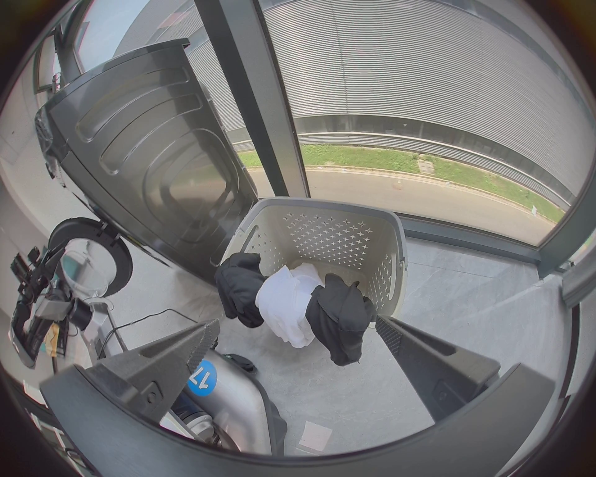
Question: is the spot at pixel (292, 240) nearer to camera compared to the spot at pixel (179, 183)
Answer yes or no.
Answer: no

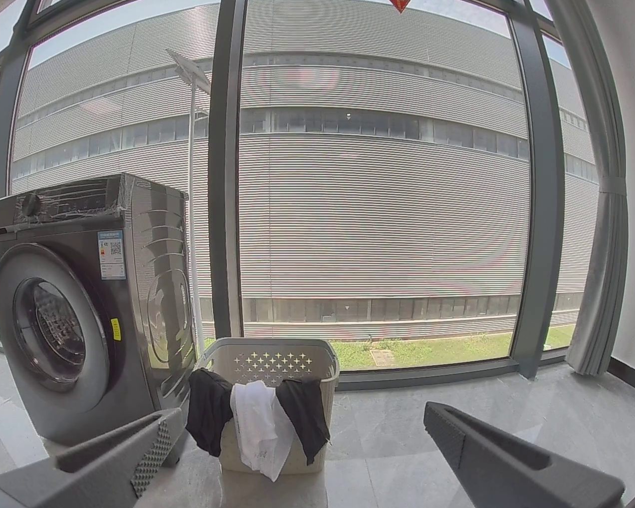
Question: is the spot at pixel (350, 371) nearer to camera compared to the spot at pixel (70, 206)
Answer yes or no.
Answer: no

